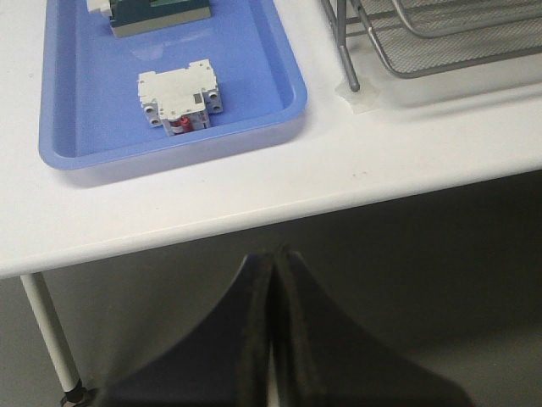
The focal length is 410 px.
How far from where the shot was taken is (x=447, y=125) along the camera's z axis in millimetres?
402

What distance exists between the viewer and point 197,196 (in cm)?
38.7

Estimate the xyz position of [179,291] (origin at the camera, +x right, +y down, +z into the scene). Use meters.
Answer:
(-0.216, 0.252, 0.983)

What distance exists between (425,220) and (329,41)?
0.752m

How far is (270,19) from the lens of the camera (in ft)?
1.493

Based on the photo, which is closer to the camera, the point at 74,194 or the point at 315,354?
the point at 315,354

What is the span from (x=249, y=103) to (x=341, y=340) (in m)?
0.379

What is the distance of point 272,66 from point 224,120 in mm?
82

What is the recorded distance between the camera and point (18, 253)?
14.65 inches

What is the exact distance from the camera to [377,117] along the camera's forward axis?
0.419 metres

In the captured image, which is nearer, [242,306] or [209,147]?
[242,306]

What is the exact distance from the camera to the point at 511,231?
1.074 m

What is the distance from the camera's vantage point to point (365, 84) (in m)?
0.444

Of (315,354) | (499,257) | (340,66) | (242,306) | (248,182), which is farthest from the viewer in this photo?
(499,257)

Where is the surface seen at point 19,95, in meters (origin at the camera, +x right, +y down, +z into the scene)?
(-0.278, -0.098, 0.462)

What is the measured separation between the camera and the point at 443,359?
973 millimetres

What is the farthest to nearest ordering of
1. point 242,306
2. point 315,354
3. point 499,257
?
point 499,257
point 242,306
point 315,354

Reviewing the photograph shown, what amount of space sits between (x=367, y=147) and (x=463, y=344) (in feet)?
2.605

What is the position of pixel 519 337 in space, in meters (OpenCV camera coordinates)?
(0.574, 0.355, 0.969)

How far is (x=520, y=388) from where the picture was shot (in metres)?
0.921

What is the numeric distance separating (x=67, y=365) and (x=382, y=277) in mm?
731

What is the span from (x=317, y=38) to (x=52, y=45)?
0.291 metres

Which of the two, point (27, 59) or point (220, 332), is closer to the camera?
point (220, 332)
